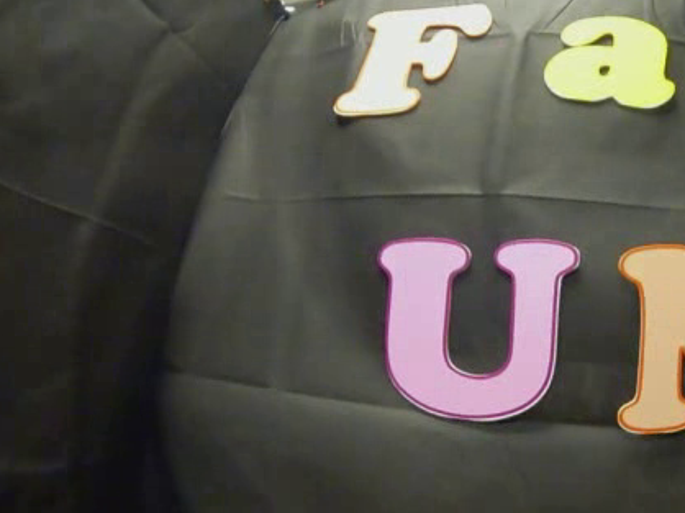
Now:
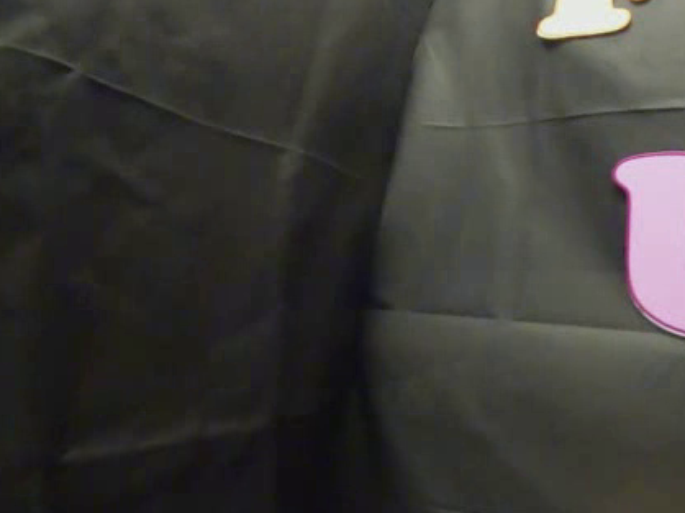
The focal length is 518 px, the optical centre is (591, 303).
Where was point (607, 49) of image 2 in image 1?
[392, 129]
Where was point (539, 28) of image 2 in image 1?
[337, 104]
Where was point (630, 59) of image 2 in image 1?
[410, 141]
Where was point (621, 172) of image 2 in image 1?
[385, 256]
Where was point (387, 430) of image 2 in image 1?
[183, 487]
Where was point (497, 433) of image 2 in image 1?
[272, 497]
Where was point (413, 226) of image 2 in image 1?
[205, 295]
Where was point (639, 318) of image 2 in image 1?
[397, 396]
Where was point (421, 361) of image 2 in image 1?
[208, 425]
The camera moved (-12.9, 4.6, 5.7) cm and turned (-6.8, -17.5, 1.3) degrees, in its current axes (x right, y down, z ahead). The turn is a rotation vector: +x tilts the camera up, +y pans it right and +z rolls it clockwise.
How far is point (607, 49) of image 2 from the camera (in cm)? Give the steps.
In image 1: (392, 129)
Lens distortion: too large to triangulate
Estimated depth ~ 77.4 cm
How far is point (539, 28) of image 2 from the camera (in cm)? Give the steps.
In image 1: (337, 104)
Lens distortion: too large to triangulate
Estimated depth ~ 81.8 cm
